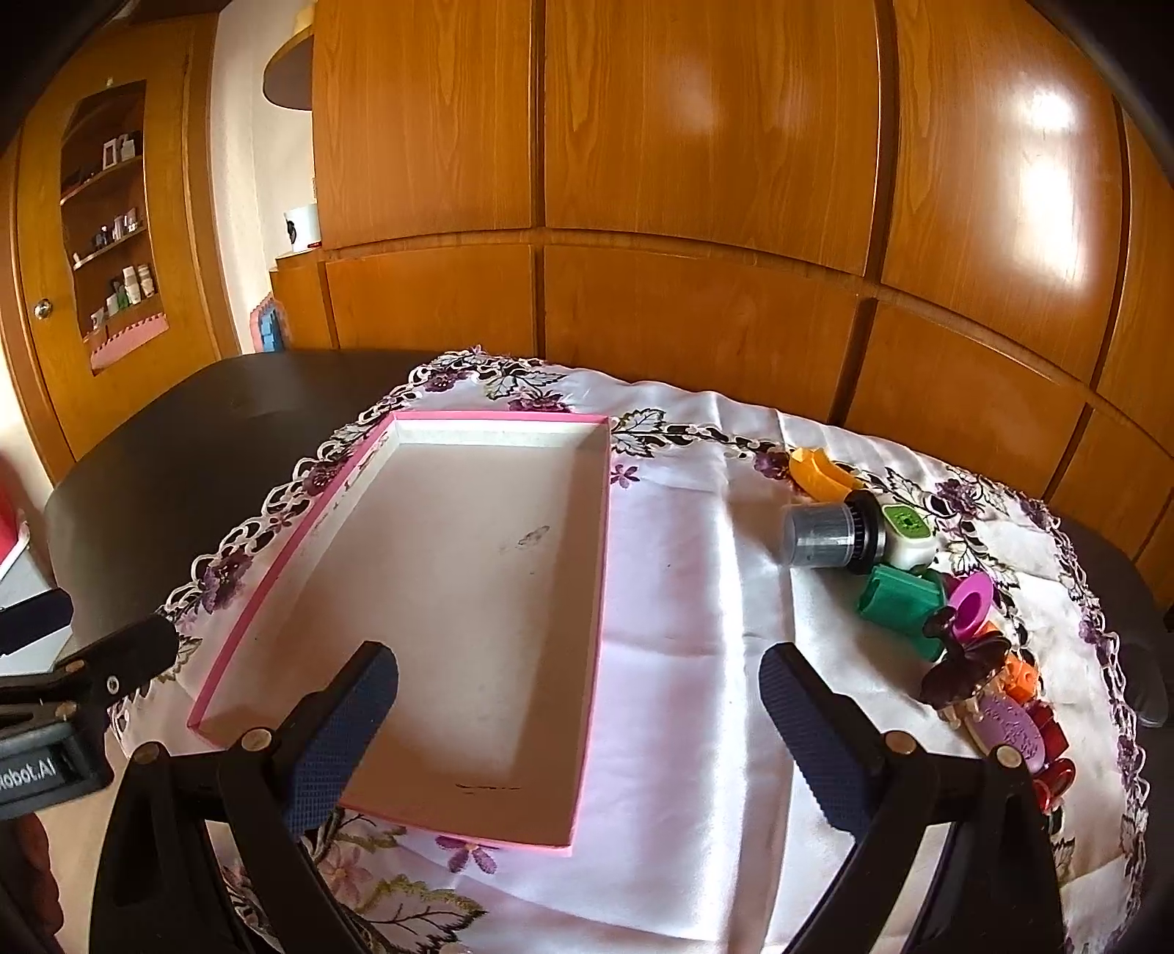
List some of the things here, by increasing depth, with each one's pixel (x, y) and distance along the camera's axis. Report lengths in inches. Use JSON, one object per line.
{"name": "green plastic container", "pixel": [901, 602], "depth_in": 8.6}
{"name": "pink white box", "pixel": [471, 546], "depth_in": 10.9}
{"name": "orange plastic toy", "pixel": [811, 469], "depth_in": 12.8}
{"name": "white mug", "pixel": [301, 223], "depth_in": 23.8}

